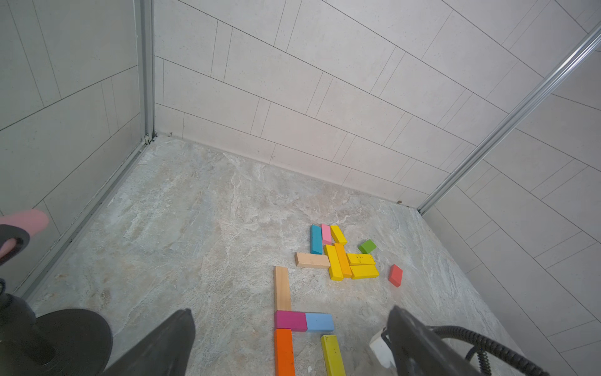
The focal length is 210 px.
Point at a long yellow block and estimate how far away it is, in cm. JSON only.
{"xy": [335, 269], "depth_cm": 50.2}
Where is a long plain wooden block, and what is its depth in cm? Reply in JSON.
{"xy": [307, 260], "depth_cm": 48.7}
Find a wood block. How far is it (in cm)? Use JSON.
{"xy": [280, 273], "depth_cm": 43.7}
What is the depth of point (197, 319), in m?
0.333
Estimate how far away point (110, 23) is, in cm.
39.4
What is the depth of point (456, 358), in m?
0.061
